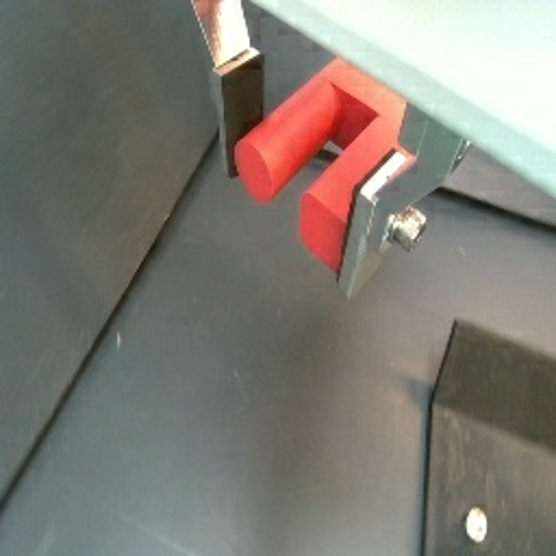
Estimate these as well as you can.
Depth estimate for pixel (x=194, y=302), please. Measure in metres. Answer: 0.238 metres.
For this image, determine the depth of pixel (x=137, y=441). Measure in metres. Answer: 0.194 metres.
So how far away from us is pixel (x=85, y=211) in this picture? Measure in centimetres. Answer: 21.7 centimetres.
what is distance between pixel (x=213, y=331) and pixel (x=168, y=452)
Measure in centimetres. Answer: 6.3 centimetres.
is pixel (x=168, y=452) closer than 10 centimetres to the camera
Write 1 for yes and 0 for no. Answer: 0
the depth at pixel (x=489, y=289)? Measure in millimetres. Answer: 251 millimetres.
